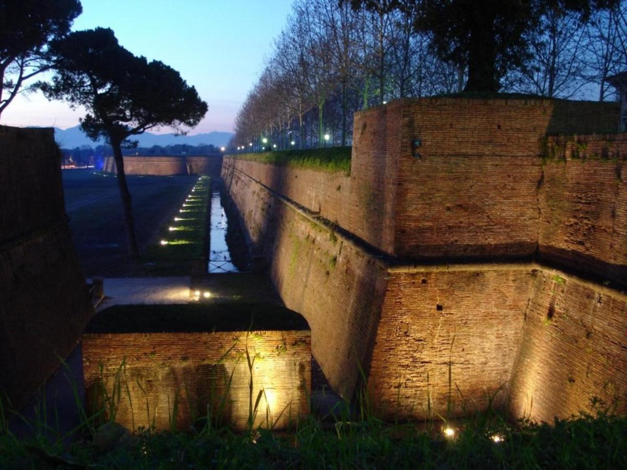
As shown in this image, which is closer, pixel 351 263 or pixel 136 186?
pixel 351 263

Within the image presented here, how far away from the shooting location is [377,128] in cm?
876

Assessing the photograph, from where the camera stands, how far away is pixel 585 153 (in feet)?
22.9

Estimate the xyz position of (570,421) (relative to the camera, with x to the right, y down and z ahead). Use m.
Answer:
(1.76, 1.28, 3.52)

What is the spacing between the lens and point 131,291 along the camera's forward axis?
15.0m

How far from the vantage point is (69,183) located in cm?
6175

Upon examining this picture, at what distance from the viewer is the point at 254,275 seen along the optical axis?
1684 cm

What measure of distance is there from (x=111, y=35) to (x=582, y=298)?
1669 cm

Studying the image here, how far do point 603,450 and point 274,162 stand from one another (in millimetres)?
20055

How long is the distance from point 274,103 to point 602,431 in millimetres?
34515

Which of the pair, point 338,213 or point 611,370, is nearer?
point 611,370

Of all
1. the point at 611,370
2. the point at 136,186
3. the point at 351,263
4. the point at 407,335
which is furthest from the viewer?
the point at 136,186

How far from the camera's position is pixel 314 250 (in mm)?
12195

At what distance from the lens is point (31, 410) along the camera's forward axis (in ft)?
27.2

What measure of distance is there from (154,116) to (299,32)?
7.71 m

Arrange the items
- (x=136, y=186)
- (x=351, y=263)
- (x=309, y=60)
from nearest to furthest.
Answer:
(x=351, y=263), (x=309, y=60), (x=136, y=186)

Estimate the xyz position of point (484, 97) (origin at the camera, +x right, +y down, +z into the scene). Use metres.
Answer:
(2.60, -2.10, 7.82)

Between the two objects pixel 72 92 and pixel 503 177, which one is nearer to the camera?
pixel 503 177

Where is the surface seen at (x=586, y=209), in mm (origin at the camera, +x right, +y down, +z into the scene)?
(3690, -343, 6949)

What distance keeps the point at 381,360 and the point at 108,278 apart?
11.9 meters

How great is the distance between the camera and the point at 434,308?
7730 mm

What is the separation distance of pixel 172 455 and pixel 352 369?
221 inches

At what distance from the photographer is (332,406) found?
8070 mm
